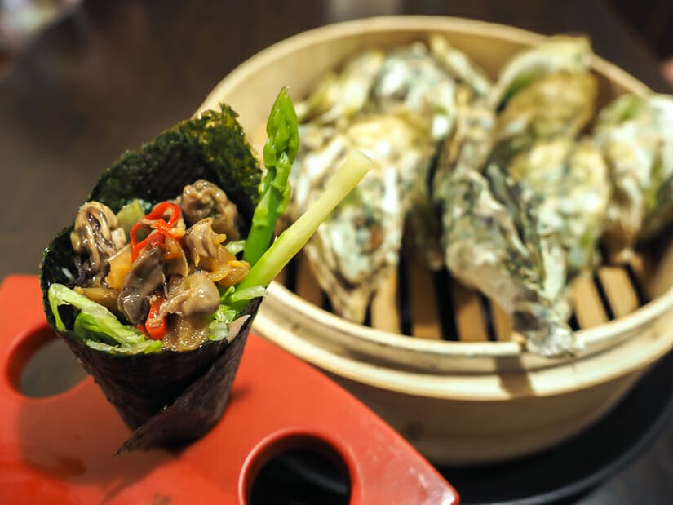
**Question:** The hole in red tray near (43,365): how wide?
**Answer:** The hole in red tray near (43,365): about 3.8 centimeters.

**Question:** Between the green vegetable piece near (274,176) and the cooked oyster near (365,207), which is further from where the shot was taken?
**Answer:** Farther: the cooked oyster

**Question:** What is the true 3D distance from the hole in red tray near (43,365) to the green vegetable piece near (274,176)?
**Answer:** The distance is about 22.2 centimeters.

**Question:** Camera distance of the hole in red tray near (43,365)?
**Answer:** It's about 42.4 centimeters away.

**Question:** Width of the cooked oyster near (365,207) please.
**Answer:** Approximately 5.8 centimeters.

